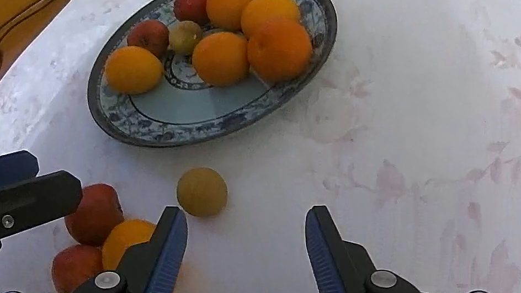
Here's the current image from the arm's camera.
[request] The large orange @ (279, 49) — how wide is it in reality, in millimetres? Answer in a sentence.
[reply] The real width of the large orange @ (279, 49) is roughly 34 mm.
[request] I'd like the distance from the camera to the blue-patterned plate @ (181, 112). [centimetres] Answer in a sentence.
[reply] The z-distance from the camera to the blue-patterned plate @ (181, 112) is 20.2 cm.
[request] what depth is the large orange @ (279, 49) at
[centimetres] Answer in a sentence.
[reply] The distance from the camera to the large orange @ (279, 49) is 17.1 cm.
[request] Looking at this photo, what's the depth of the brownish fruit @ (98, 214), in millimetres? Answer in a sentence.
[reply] Seen from the camera, the brownish fruit @ (98, 214) lies at a depth of 149 mm.
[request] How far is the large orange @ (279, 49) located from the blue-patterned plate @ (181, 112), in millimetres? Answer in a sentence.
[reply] The distance from the large orange @ (279, 49) to the blue-patterned plate @ (181, 112) is 71 mm.
